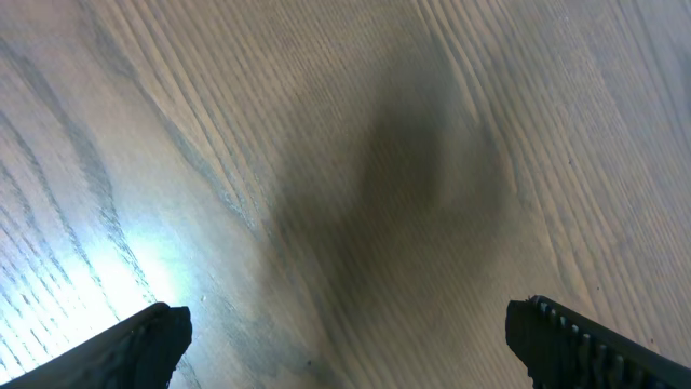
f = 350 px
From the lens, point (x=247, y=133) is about 219 mm away.
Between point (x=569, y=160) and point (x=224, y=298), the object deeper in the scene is point (x=569, y=160).
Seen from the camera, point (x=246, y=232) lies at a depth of 216 mm.
